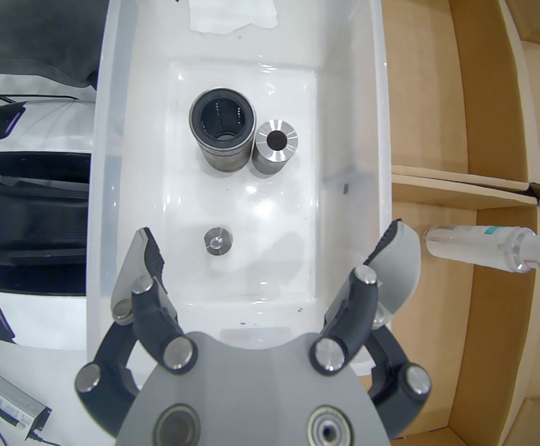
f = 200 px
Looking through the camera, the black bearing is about 19.1 centimeters away.
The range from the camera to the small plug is 17.0 centimeters.
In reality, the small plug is 2.3 centimeters wide.
